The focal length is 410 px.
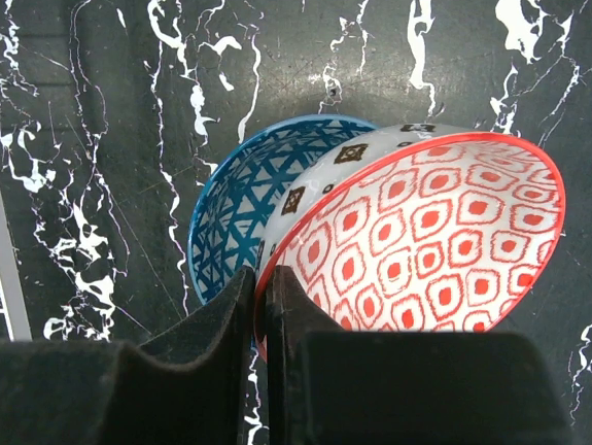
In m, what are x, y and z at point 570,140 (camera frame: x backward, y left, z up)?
(-0.234, -0.157, 0.047)

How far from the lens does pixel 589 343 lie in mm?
268

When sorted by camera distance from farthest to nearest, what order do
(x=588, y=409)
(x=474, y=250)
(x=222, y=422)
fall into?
1. (x=474, y=250)
2. (x=222, y=422)
3. (x=588, y=409)

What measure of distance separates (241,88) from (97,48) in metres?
0.088

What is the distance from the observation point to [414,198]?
0.584 feet

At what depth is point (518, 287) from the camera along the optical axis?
17.1 centimetres

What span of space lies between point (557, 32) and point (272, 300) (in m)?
0.221

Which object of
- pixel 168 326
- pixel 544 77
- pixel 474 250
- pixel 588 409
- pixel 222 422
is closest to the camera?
pixel 588 409

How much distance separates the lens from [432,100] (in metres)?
0.232

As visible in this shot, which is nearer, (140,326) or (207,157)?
(207,157)

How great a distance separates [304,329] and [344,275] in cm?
10.8

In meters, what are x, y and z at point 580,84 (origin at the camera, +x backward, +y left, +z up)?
(-0.226, -0.157, 0.076)

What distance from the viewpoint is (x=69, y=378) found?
0.030 m

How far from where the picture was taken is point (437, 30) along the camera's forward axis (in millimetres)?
222

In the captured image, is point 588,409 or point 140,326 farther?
point 140,326

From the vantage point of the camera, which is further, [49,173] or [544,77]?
[49,173]

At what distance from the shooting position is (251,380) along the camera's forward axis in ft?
0.946

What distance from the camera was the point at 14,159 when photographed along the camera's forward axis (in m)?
0.254

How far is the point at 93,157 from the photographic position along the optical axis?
251mm

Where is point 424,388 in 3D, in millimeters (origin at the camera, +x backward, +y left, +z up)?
(-31, -10, -13)

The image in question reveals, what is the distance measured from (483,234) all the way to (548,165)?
0.140ft

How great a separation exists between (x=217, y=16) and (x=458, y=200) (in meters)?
0.163

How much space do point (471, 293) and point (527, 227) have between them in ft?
0.124
